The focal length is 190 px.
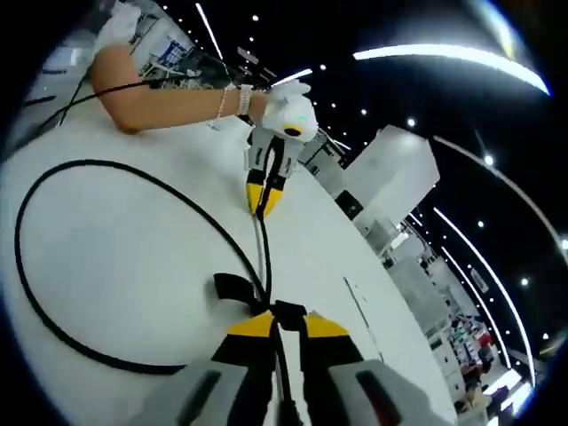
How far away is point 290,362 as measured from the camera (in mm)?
133

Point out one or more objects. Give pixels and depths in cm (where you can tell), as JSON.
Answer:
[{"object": "cable", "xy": [19, 258]}, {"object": "strap", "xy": [232, 289], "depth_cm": 13.6}]

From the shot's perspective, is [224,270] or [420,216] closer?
[224,270]

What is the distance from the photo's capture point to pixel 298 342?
159mm

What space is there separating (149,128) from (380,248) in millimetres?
2640

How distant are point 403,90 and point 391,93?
34.3cm

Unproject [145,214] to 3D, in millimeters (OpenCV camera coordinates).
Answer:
(-131, -12, 138)

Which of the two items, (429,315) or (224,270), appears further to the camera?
(429,315)

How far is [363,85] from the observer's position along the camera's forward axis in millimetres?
2668

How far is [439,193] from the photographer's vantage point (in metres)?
3.552

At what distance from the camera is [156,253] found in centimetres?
12.3

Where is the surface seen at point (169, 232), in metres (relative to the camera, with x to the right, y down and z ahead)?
(-0.107, 0.005, 0.149)

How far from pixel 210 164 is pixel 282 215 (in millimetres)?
178

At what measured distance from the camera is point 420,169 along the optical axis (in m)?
2.481

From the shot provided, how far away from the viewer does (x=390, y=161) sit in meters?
2.628

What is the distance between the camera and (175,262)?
132 millimetres

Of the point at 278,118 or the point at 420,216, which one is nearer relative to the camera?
the point at 278,118

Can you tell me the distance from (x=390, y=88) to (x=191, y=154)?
11.453ft
